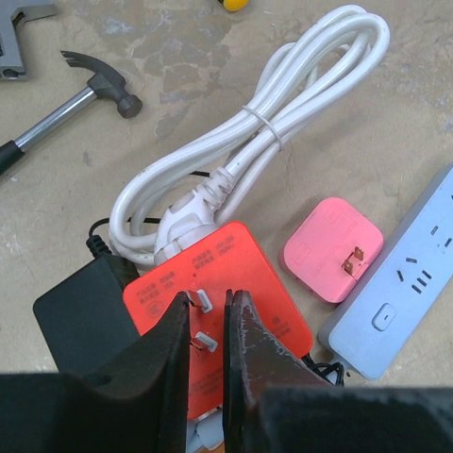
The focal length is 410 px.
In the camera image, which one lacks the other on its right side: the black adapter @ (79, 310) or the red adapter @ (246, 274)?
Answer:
the red adapter
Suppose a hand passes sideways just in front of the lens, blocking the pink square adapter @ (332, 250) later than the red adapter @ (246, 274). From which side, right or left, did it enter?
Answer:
left
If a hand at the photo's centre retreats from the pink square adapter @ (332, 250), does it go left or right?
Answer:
left
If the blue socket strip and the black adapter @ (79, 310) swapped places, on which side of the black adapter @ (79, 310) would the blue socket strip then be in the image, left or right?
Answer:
left
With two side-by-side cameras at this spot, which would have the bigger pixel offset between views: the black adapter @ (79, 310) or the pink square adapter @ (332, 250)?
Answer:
the black adapter
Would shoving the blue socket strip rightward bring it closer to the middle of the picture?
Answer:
no
